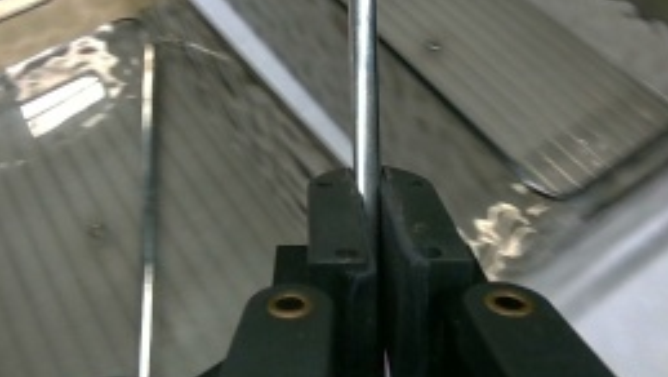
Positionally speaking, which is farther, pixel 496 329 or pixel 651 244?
pixel 651 244

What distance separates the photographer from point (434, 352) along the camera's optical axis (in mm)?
80

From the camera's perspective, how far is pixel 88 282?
0.762 feet

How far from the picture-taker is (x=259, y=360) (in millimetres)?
61

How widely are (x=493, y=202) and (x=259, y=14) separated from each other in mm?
173

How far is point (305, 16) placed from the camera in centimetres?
25.1

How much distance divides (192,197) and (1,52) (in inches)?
5.71

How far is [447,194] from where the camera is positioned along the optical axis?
0.714 ft

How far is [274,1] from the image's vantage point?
273 millimetres

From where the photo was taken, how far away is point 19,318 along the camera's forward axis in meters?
0.223

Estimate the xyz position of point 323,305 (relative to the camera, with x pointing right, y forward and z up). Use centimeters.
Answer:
(-0.1, 7.1, -1.5)

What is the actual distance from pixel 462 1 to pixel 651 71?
110mm

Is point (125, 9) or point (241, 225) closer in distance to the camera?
point (241, 225)

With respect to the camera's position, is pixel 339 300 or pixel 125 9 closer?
pixel 339 300

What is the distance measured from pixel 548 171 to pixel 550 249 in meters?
0.060

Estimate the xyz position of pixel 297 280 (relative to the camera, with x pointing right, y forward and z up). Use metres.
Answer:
(-0.006, 0.084, -0.014)

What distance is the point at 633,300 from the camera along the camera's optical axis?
0.758ft
